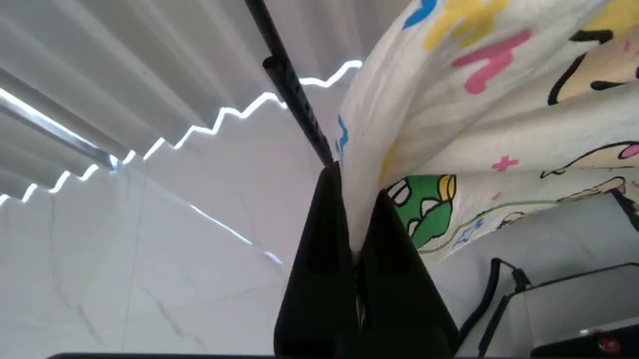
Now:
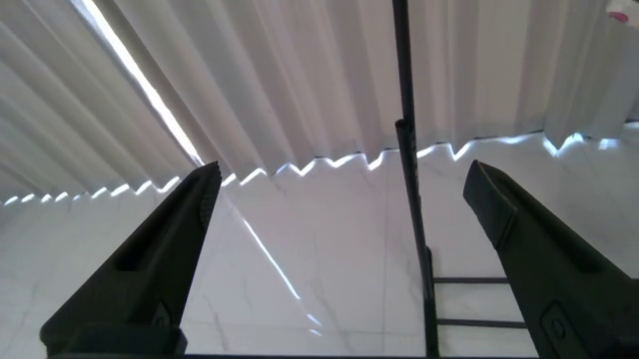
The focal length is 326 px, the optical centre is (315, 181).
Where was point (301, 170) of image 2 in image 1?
[211, 127]
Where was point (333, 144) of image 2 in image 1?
[234, 93]
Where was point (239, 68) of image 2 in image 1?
[82, 22]
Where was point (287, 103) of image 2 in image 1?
[163, 54]
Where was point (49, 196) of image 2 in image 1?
out of view
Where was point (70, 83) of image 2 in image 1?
out of view
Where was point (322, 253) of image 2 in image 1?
[254, 214]
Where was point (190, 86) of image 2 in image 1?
[24, 58]
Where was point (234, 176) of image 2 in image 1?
[133, 152]
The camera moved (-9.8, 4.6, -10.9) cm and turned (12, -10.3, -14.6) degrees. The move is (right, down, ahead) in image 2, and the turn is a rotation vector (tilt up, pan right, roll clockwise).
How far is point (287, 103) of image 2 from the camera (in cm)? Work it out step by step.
Same point in image 1: (163, 54)
Lens distortion: small
Without the rotation = (163, 54) rotated by (-12, 10.3, 14.6) degrees = (260, 109)
Parallax in x = 260 - 287 = -27 px
Pixels from centre = 260 - 315 = -55 px
Depth = (focal length · move right - pixels from centre · move ahead) / parallax = (326 · (-9.8) - (-55) · (-10.9)) / (-27) = (-3194.8 - 599.5) / (-27) = -3794.3 / (-27) = 140.5 cm
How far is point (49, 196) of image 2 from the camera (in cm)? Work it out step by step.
Same point in image 1: out of view, so can't triangulate
Depth ≈ 203.7 cm
